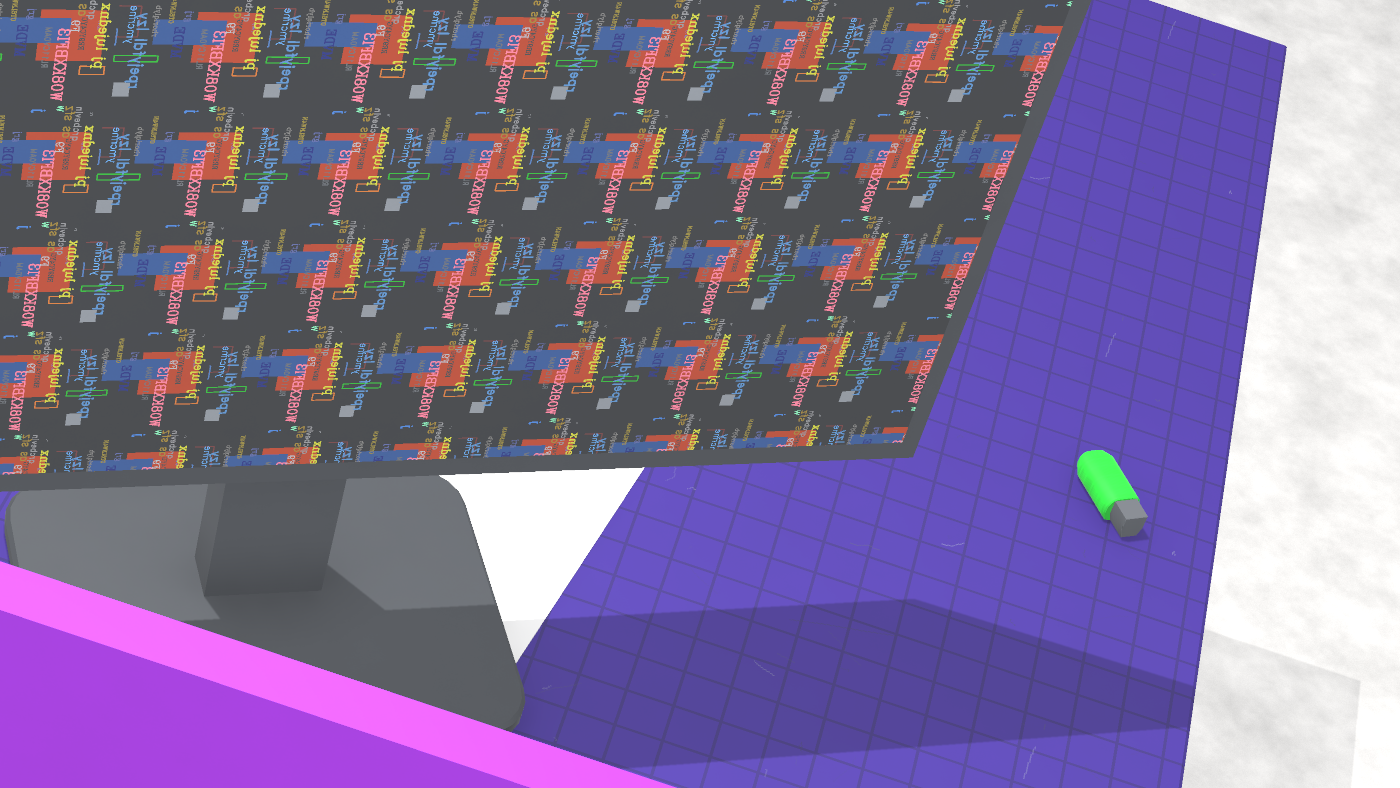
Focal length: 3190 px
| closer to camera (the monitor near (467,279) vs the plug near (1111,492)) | The monitor. |
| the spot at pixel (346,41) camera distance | 1.24 meters. |
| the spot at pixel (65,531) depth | 1.46 meters. |
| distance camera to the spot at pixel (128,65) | 1.22 meters. |
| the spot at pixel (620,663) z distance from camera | 1.50 meters. |
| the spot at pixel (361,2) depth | 1.23 meters. |
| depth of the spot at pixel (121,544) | 1.47 meters. |
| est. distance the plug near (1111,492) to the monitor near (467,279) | 0.44 meters. |
